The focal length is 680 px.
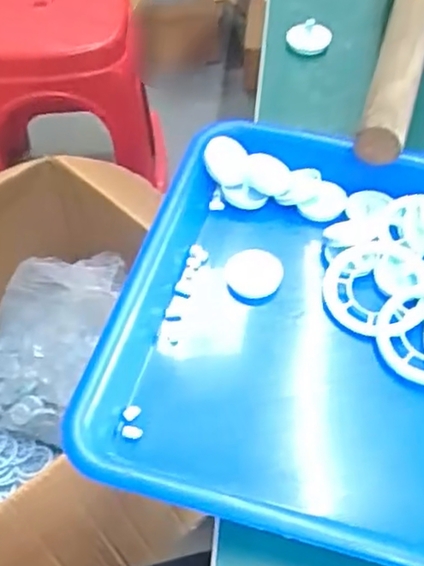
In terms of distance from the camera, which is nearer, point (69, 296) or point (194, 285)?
point (194, 285)

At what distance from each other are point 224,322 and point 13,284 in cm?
51.3

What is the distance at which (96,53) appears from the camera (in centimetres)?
103.7

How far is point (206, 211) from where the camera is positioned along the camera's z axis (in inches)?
17.07

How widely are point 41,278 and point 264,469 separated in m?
0.531

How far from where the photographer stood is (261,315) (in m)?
0.387

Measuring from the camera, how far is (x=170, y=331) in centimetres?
38.2

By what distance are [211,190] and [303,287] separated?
93 millimetres

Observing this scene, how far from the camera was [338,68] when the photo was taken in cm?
52.5

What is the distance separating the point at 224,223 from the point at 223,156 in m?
0.043

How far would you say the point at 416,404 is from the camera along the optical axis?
0.349 metres

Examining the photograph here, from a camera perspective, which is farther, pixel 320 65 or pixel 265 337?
pixel 320 65

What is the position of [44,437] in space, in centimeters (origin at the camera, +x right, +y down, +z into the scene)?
(-24.4, 22.6, 98.4)

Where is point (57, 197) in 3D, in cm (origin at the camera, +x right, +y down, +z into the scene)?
(-20.0, -11.0, 89.9)

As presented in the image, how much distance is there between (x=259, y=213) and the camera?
42.7 cm

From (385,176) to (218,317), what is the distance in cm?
14.6

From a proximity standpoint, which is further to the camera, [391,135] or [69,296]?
[69,296]

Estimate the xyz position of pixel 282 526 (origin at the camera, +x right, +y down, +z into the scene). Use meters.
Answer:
(0.030, 0.104, 0.285)

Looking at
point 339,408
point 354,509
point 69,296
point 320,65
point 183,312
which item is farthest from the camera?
point 69,296

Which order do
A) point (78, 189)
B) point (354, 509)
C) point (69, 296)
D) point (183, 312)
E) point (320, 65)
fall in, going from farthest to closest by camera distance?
point (78, 189), point (69, 296), point (320, 65), point (183, 312), point (354, 509)

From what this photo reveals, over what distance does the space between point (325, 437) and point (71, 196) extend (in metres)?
0.635

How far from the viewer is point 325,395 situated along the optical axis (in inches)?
14.07

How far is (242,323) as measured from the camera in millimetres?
384
